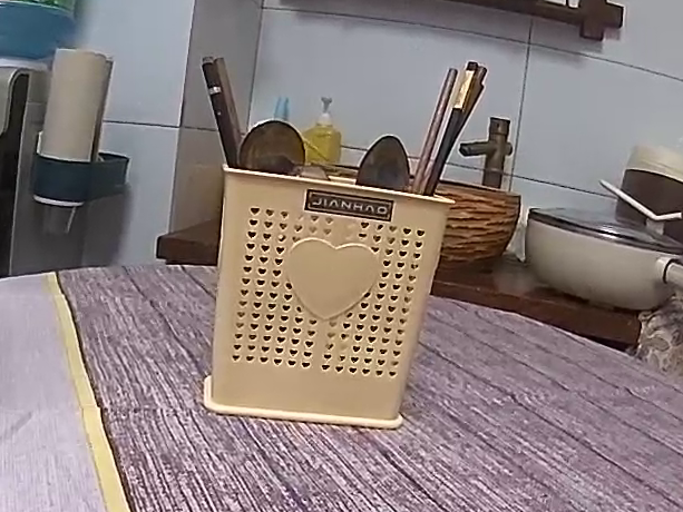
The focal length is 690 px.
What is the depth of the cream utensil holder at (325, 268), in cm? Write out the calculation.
Real size ≈ 13.0 cm
Opposite edges: (218, 289), (423, 312)
Apparent size = sqrt((423 - 218)^2 + (312 - 289)^2) = 206 px
Distance = focal length * real size / apparent size = 690 * 13.0 / 206 = 43.5 cm
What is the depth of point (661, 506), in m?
0.369
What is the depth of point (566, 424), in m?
0.489
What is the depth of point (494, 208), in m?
1.041
